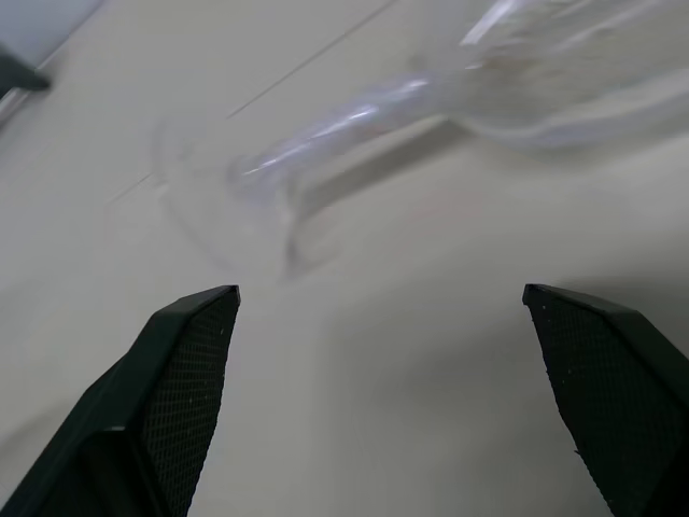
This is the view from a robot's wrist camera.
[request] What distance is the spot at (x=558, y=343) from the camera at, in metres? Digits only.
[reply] 0.087
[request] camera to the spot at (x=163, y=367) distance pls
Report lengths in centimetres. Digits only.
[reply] 6.3
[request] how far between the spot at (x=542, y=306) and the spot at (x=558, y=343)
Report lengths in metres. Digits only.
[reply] 0.010
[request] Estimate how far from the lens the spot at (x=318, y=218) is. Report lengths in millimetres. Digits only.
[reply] 181
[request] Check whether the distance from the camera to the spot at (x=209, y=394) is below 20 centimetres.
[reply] yes
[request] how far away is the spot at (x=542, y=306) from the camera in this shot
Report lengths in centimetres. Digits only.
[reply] 9.5
